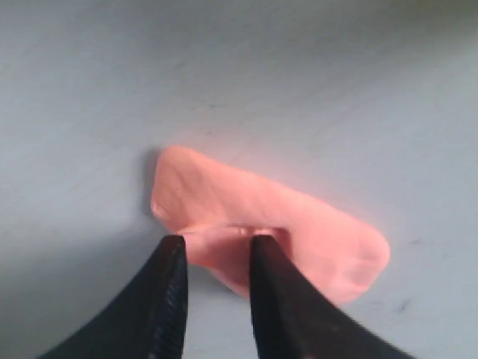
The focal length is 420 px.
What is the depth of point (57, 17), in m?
0.12
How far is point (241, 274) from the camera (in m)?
0.13
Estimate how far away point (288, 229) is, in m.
0.12
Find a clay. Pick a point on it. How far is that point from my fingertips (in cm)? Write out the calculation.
Where the fingertips would meet: at (220, 267), depth: about 12.0 cm
Clay: at (215, 204), depth: about 12.0 cm
Forward = object depth - fingertip depth = 12.0 - 12.0 = 0.0 cm
Right of the fingertips: about -0.2 cm
Down from the fingertips: about -1.8 cm
Total distance = sqrt(forward^2 + right^2 + down^2) = sqrt(0.0^2 + (-0.2)^2 + (-1.8)^2) = 1.8 cm
